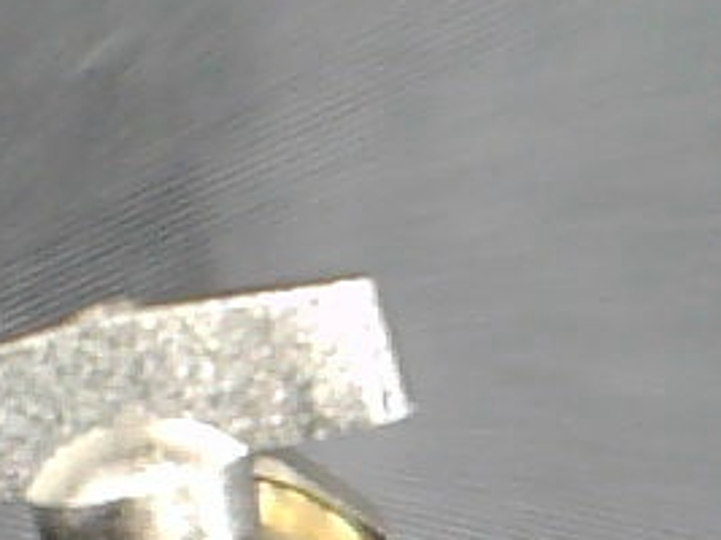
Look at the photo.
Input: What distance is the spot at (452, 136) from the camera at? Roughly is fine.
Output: 202 millimeters
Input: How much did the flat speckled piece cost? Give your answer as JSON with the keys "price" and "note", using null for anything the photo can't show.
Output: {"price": null, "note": "The price can't be told from the photo."}
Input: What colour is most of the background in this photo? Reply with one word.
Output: Grey
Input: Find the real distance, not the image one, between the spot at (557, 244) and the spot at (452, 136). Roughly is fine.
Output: 23 millimeters
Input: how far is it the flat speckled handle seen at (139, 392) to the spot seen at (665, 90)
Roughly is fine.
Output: 124 millimeters
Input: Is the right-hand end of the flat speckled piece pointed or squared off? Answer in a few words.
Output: Squared off
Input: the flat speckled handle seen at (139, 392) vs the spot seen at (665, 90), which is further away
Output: The spot seen at (665, 90)
